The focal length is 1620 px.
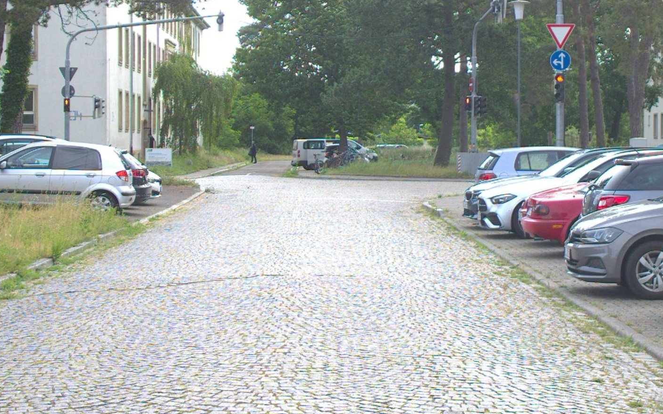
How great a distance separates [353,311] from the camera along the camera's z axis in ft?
47.4

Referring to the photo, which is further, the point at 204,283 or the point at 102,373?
the point at 204,283

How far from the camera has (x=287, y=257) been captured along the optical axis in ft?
67.1

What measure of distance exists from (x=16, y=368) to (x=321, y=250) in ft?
37.2

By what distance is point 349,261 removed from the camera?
20.1 metres

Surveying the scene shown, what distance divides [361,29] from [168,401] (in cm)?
6619

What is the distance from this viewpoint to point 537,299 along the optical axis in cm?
1638

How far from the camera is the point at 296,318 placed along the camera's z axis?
13760 millimetres

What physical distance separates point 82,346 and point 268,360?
1728mm

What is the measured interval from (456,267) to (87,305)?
6.30 m

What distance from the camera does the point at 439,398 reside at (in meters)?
9.59

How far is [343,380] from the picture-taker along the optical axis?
1033 cm

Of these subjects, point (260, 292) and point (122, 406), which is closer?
point (122, 406)

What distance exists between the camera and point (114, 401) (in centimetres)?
945

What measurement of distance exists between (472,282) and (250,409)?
8885 mm

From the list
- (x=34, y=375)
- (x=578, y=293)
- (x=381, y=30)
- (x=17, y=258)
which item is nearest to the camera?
(x=34, y=375)

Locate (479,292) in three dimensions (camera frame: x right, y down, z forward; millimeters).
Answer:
(1525, 879, 16698)

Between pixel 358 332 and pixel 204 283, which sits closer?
pixel 358 332

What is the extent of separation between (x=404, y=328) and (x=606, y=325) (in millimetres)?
2214

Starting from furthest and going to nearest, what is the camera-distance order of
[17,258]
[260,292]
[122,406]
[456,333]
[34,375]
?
[17,258] → [260,292] → [456,333] → [34,375] → [122,406]

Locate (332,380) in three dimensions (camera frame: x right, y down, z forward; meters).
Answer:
(0.01, 1.10, 10.36)

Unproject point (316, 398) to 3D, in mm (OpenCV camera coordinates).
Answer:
(-86, 1128, 9586)

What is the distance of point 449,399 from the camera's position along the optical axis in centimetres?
968
